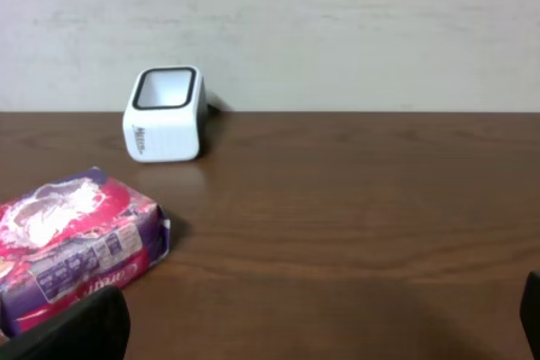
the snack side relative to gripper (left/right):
left
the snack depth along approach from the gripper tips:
161mm
